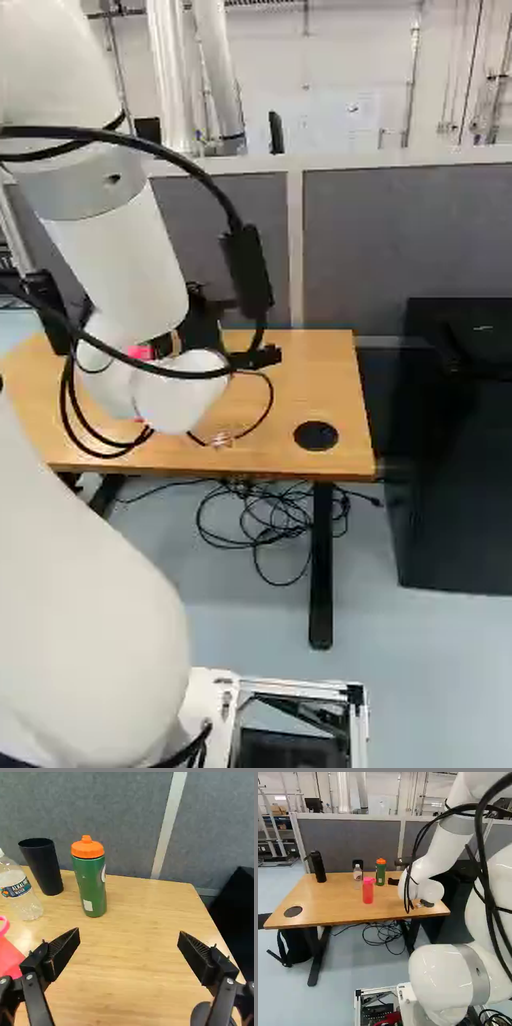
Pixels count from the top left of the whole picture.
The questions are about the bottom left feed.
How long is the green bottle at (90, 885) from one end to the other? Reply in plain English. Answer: around 21.5 centimetres
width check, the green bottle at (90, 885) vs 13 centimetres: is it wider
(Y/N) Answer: N.
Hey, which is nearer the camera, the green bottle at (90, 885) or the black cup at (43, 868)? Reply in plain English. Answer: the green bottle
